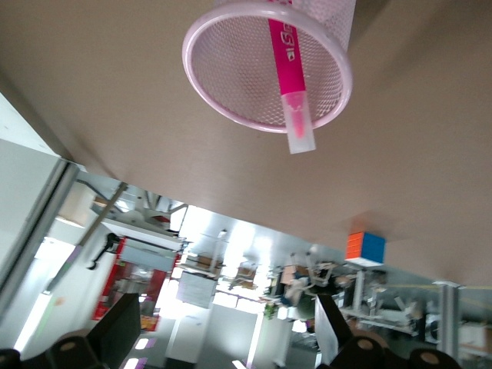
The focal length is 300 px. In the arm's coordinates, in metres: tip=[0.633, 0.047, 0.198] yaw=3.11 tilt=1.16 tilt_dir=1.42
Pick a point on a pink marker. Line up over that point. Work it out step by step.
Pink marker: pixel (284, 34)
Where the gripper would land: (272, 134)
Error right in the picture ≈ -0.004 m
Error up in the picture ≈ 0.053 m
Picture right, in the arm's axes = (cos(yaw), sin(yaw)) = (cos(3.11), sin(3.11)) = (-1.000, 0.032)
Picture up, in the arm's axes = (-sin(yaw), cos(yaw)) = (-0.032, -1.000)
Move = error right * picture right + error up * picture up = -0.004 * (-1.000, 0.032) + 0.053 * (-0.032, -1.000) = (0.002, -0.053) m
Goal = tip + move = (0.633, 0.047) + (0.002, -0.053) = (0.635, -0.006) m
Distance to move = sqrt(0.002^2 + (-0.053)^2) = 0.053 m
Lined up to begin with (within 0.02 m)? 0.053 >= 0.02, so no
